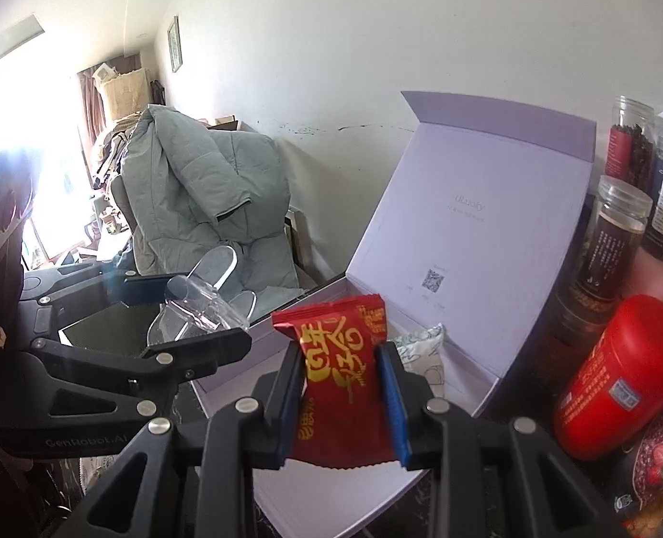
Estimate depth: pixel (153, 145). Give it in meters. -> Roughly 0.656 m from the viewpoint.
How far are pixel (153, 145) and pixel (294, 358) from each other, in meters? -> roughly 0.822 m
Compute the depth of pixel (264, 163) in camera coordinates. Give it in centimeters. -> That's 81.3 cm.
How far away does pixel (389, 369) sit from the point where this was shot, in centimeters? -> About 9.7 cm.
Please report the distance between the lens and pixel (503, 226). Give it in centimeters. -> Close to 24.5 cm.
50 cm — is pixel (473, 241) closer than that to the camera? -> Yes.
